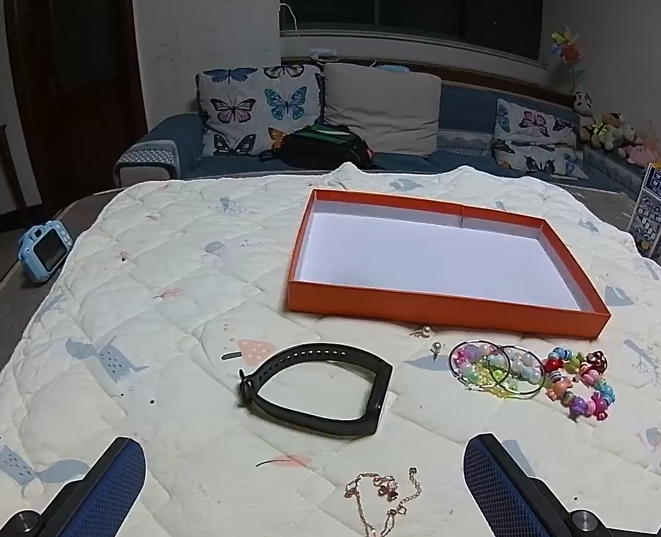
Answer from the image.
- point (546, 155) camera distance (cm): 189
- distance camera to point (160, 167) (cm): 130
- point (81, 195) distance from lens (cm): 212
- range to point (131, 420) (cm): 22
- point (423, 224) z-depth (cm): 46
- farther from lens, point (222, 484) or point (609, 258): point (609, 258)
